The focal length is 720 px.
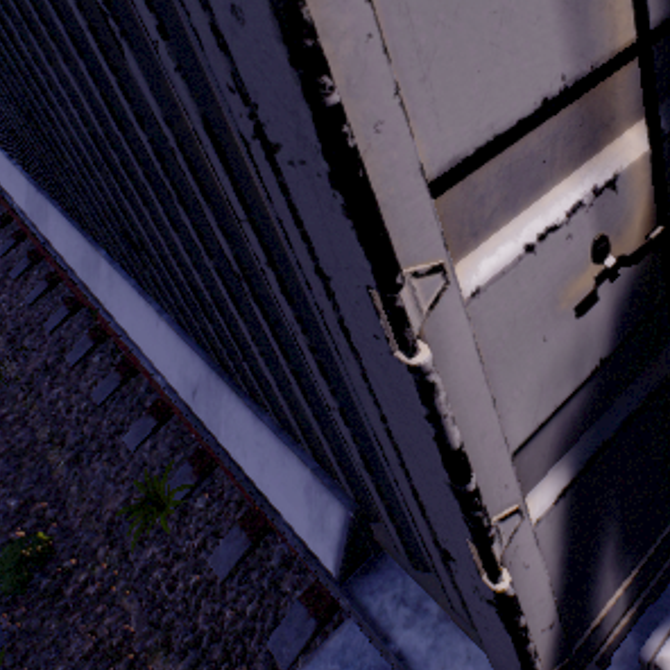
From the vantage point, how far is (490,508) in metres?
1.64

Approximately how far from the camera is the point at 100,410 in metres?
6.69

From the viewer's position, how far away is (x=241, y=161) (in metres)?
1.60

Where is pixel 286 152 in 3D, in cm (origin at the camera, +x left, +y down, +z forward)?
(7, -29, 113)

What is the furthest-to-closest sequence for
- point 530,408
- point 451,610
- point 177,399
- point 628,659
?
point 177,399 > point 451,610 > point 628,659 > point 530,408

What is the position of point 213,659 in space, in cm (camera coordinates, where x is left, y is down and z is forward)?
(62, 174, 472)

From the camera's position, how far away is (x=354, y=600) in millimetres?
2782

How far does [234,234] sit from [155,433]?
4419 millimetres

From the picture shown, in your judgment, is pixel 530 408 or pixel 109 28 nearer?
pixel 530 408

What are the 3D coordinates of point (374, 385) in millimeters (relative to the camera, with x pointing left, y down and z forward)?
(-88, 90, 1508)

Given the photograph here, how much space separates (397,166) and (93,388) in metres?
6.24

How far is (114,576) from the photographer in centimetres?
547

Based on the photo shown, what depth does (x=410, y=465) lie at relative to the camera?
165 centimetres

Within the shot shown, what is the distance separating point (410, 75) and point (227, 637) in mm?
4280

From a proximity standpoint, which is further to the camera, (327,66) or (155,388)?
(155,388)

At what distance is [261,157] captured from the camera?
1389 mm

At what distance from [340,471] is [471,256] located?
148 centimetres

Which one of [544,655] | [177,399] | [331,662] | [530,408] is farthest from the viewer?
[331,662]

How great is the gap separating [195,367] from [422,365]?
2602 millimetres

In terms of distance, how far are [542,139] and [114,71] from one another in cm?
121

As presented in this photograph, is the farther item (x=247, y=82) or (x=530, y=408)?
(x=530, y=408)

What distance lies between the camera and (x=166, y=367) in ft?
13.2

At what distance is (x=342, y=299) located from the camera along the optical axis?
1340 mm
